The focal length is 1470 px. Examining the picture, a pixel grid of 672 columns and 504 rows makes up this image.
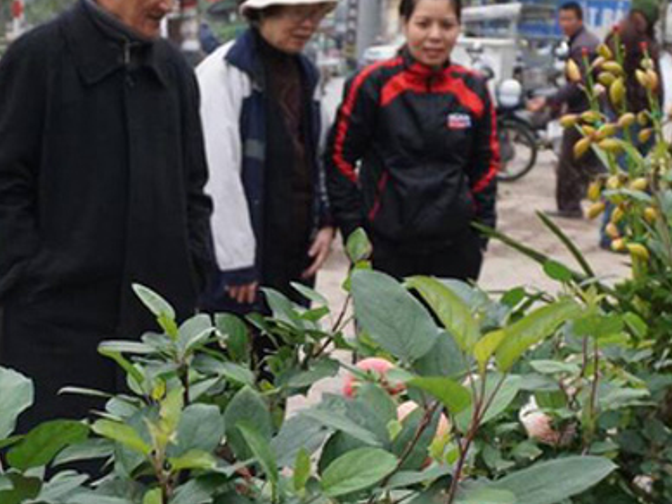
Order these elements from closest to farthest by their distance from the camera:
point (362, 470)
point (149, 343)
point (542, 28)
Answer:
1. point (362, 470)
2. point (149, 343)
3. point (542, 28)

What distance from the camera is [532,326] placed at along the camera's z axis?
1081 mm

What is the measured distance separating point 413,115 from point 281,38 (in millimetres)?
561

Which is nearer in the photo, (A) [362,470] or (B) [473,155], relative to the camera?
(A) [362,470]

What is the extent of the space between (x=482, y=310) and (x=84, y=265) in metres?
1.80

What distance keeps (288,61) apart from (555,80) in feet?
40.9

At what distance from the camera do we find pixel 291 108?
408 centimetres

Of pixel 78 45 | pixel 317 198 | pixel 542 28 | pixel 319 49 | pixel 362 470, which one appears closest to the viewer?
pixel 362 470

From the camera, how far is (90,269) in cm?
318

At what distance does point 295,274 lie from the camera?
421cm

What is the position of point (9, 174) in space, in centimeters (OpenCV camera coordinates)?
(-70, -17, 315)

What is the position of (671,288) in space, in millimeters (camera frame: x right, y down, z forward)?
(435, 48, 1919)

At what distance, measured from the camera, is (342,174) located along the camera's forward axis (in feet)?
14.5

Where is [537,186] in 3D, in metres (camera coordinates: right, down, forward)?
(1.79, -0.58, 13.10)

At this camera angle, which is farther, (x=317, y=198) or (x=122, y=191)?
(x=317, y=198)

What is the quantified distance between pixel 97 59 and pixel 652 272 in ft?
4.82

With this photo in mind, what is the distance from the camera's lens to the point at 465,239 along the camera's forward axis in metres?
4.50

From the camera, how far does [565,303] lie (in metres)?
1.12

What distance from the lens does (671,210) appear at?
6.40 feet

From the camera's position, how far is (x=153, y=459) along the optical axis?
0.98 m

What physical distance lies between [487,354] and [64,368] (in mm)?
2268

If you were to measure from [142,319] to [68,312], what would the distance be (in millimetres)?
176

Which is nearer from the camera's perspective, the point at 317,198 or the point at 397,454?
the point at 397,454
